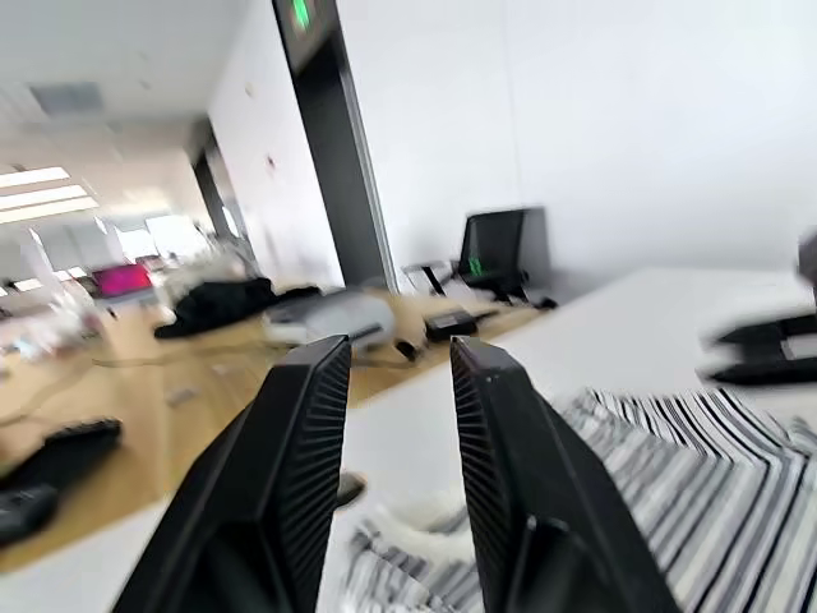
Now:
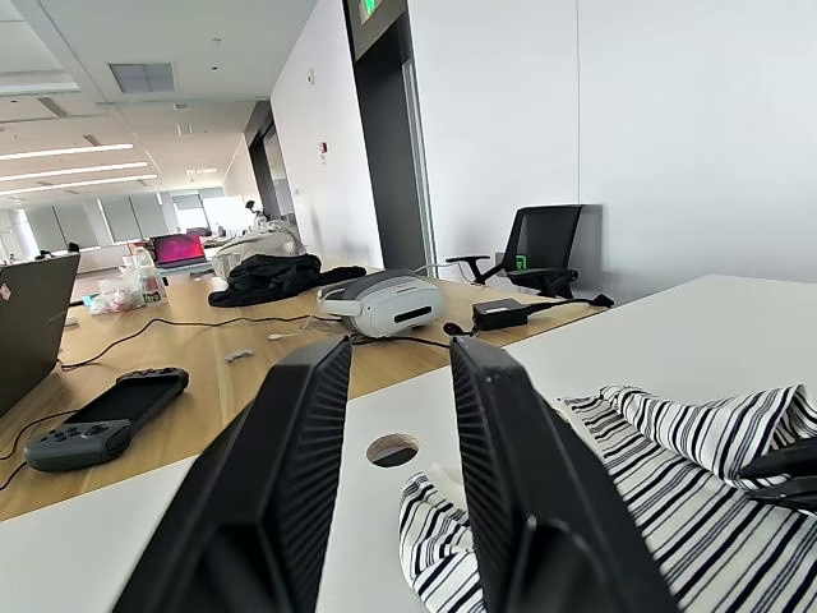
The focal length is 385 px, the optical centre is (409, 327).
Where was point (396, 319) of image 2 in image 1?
hidden
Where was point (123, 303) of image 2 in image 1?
[58, 346]
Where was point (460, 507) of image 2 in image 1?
[409, 553]
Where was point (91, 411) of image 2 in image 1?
[14, 480]
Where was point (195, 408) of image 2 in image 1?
[134, 460]
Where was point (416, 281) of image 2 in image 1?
[365, 297]
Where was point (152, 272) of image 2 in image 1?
[90, 309]
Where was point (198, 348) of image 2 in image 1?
[138, 391]
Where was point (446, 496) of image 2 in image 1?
[394, 541]
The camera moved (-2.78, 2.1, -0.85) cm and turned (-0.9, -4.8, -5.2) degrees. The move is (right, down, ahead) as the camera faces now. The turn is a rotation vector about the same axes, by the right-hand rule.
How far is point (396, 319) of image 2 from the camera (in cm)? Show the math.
In image 1: hidden, so can't triangulate
Estimated depth: about 62.4 cm
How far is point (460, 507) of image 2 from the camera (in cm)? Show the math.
In image 1: (409, 553)
Lens distortion: small
Without the rotation = (409, 553) rotated by (0.9, 4.8, 5.2) degrees = (421, 546)
Parallax in x = 421 - 460 = -39 px
Pixels from centre = 421 - 409 = 12 px
Depth = (focal length * move right - pixels from centre * move ahead) / parallax = (385 * (-2.78) - 12 * (-0.85)) / (-39) = (-1070.3 - (-10.2)) / (-39) = -1060.1 / (-39) = 27.2 cm
